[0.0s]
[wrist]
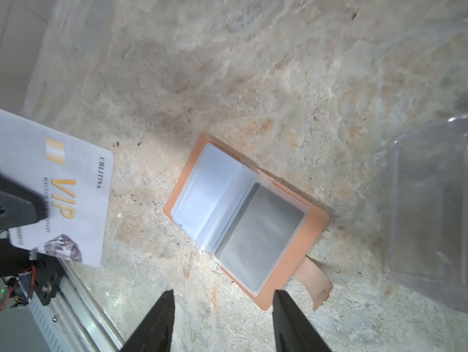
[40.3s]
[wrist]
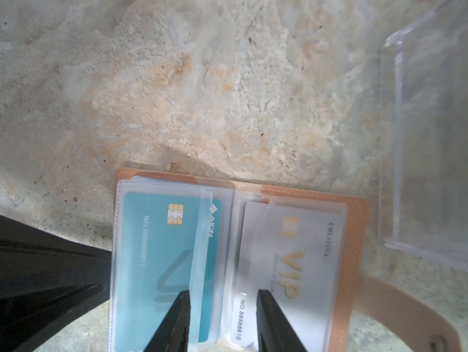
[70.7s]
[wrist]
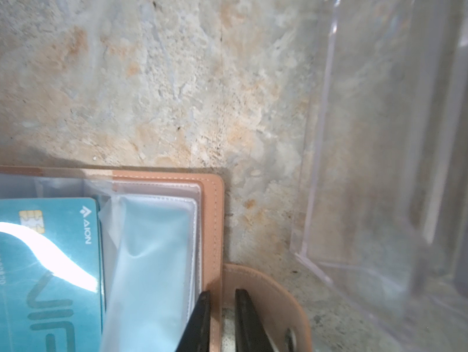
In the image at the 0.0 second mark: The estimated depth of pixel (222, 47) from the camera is 0.26 m.
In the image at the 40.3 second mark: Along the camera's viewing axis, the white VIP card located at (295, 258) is 0.12 m out.
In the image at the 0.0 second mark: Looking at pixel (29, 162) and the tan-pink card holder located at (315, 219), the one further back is the tan-pink card holder located at (315, 219).
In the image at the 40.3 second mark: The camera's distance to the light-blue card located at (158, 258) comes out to 0.12 m.
